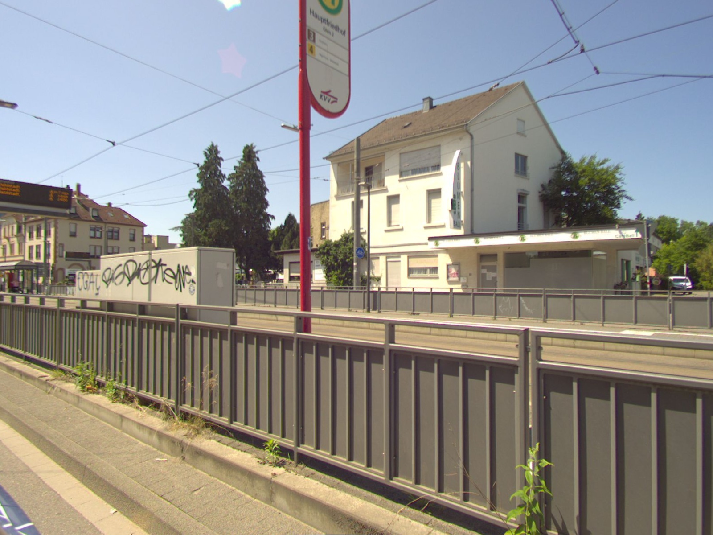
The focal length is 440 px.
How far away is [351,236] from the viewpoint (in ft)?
101

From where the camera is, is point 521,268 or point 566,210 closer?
point 521,268

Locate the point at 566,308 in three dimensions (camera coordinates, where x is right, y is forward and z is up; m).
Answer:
(5.68, 12.28, -1.09)

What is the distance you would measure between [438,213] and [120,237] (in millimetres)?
69147

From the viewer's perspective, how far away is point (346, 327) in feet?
44.1

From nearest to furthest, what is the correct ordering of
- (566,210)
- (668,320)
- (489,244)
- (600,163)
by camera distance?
1. (668,320)
2. (489,244)
3. (600,163)
4. (566,210)

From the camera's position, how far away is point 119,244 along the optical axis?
255ft

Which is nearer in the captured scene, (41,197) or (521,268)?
(41,197)

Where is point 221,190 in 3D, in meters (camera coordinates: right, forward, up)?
(-14.89, 48.31, 8.23)

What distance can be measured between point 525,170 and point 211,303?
32.6 metres

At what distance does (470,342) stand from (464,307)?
3734 mm

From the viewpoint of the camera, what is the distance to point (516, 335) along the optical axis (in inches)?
408

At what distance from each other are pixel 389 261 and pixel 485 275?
635cm

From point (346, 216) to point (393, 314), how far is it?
1666 cm

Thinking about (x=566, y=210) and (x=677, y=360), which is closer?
(x=677, y=360)

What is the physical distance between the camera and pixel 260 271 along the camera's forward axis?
4900 centimetres

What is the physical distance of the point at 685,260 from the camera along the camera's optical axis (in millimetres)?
61471

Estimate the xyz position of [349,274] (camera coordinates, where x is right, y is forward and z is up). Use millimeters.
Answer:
(-520, 30862, -504)

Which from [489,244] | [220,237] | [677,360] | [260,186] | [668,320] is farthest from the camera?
[260,186]

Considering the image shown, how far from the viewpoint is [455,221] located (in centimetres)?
2526

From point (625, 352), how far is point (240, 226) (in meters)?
44.6

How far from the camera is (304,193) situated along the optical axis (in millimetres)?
3054

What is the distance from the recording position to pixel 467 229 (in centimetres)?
2585
